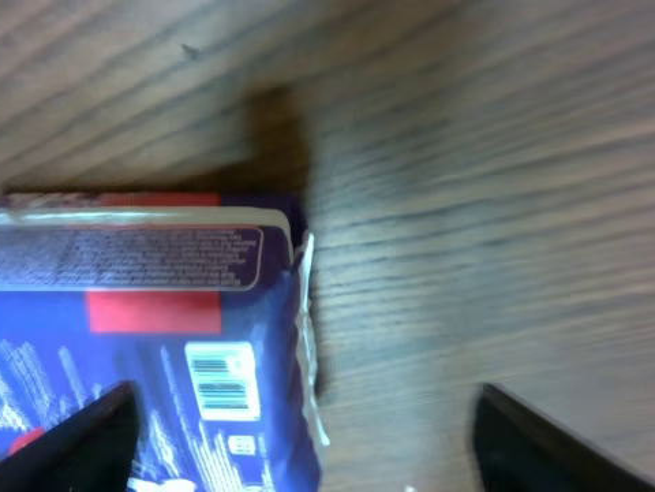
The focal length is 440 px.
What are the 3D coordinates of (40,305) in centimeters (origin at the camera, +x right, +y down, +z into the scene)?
(-7.6, 1.6, 11.3)

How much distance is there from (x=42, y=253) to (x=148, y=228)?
0.030m

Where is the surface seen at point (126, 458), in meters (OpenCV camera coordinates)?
(-0.039, 0.041, 0.084)

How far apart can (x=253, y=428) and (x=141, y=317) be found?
0.049 m

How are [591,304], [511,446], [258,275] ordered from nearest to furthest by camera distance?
[511,446]
[258,275]
[591,304]

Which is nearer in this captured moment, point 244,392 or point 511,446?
point 511,446

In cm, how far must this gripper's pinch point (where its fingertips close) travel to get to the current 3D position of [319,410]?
14.1

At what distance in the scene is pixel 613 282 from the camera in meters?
0.172

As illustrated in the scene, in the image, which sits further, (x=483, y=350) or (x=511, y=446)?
(x=483, y=350)

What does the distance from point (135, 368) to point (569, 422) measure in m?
0.206

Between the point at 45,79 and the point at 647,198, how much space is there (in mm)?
201

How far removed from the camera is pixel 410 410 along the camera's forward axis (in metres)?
0.223

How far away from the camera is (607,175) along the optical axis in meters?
0.148

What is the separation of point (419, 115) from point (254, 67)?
53 mm

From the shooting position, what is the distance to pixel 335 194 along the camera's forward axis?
6.12 inches

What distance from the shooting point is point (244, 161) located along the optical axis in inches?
5.91

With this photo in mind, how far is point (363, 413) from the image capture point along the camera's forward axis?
22.6cm

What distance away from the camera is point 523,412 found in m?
0.079

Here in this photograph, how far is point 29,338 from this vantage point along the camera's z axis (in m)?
0.118

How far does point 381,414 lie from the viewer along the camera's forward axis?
0.740 feet

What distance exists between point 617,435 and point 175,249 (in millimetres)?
232

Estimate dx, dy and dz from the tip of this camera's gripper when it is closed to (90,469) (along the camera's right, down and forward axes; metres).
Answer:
(-0.034, 0.002, -0.024)

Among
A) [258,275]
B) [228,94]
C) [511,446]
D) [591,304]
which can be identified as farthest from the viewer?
[591,304]

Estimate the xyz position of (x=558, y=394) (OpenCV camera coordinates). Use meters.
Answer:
(0.107, 0.069, 0.211)

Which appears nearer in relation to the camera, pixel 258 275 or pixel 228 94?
pixel 258 275

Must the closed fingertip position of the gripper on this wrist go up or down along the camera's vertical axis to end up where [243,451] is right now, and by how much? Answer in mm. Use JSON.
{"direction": "down", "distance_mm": 31}

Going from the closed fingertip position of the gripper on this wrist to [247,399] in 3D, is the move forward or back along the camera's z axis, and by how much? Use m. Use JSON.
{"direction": "forward", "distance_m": 0.031}
